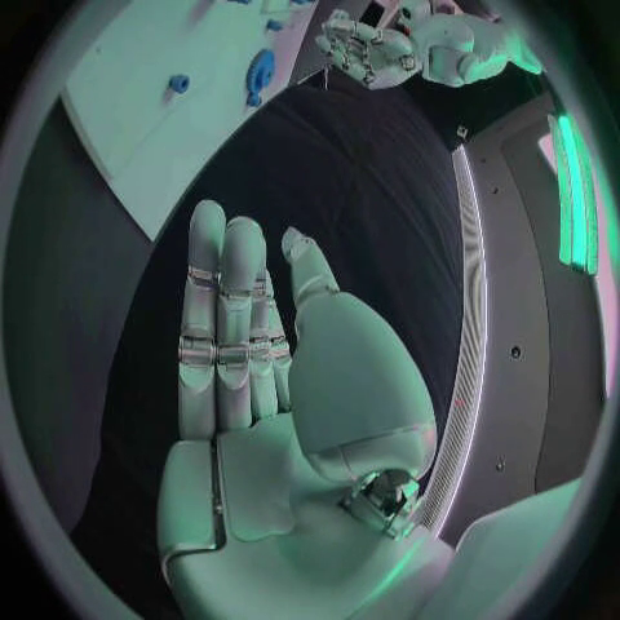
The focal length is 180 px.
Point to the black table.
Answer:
(336, 169)

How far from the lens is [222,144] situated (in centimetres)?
19.9
